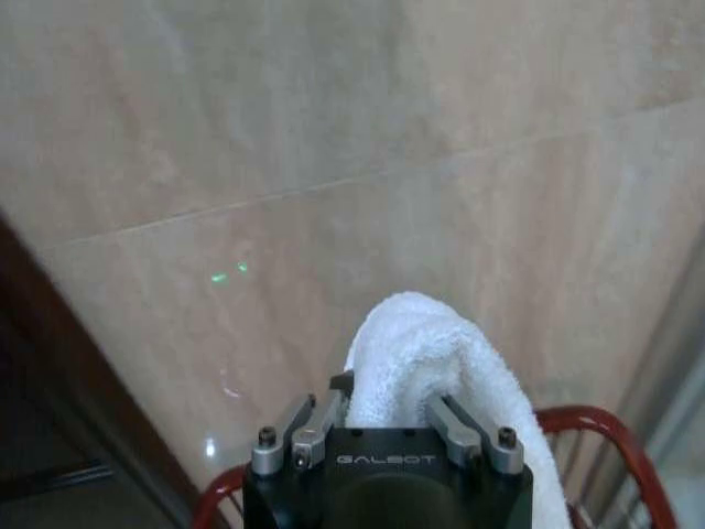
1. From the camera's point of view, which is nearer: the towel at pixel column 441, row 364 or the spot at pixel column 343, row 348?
The towel at pixel column 441, row 364
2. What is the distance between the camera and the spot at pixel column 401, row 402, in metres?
About 0.157 metres
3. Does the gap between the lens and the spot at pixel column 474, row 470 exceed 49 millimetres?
Yes
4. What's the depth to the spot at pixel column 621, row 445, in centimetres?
About 32.6 centimetres
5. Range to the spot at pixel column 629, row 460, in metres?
About 0.323 metres
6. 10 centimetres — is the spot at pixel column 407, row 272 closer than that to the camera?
No
